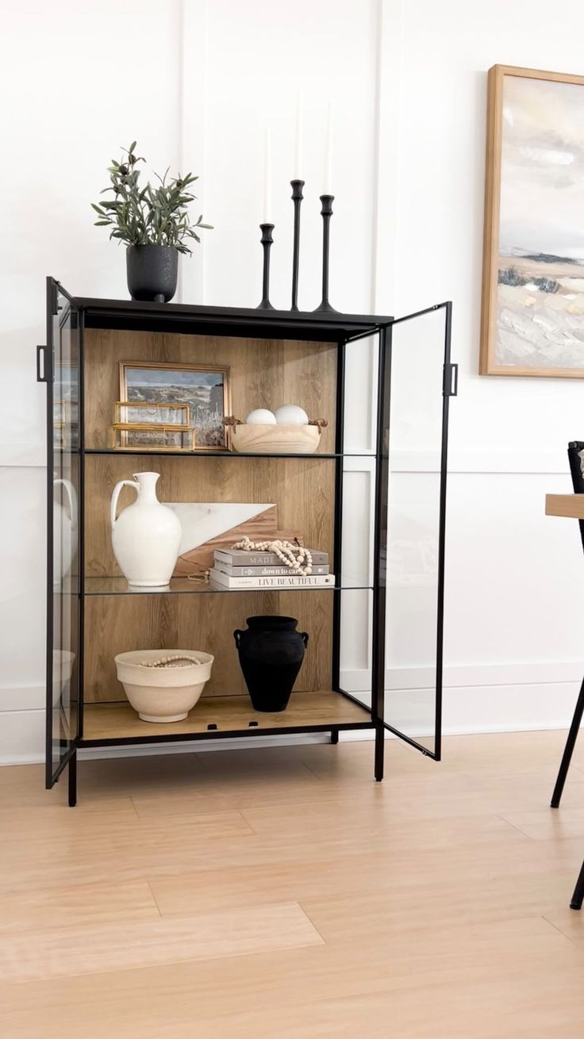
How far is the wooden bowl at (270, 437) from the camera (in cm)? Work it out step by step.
Opposite edges: (230, 439), (320, 439)
Real size ≈ 25.9 cm
Size in the image = 320 - 230 = 90 px
Focal length ≈ 940 px
Depth = focal length × real size / size in the image = 940 × 25.9 / 90 = 270.5 cm
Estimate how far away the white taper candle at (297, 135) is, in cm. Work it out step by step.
Opposite edges: (297, 92), (298, 180)
Real size ≈ 25.0 cm
Size in the image = √((298 - 297)² + (180 - 92)²) = 88 px
Depth = focal length × real size / size in the image = 940 × 25.0 / 88 = 267.0 cm
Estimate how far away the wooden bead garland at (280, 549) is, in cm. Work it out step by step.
Opposite edges: (237, 541), (311, 573)
Real size ≈ 23.0 cm
Size in the image = √((311 - 237)² + (573 - 541)²) = 81 px
Depth = focal length × real size / size in the image = 940 × 23.0 / 81 = 266.9 cm
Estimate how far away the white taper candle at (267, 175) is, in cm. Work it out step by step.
Opposite edges: (267, 127), (266, 224)
Real size ≈ 27.2 cm
Size in the image = √((267 - 266)² + (224 - 127)²) = 97 px
Depth = focal length × real size / size in the image = 940 × 27.2 / 97 = 263.6 cm
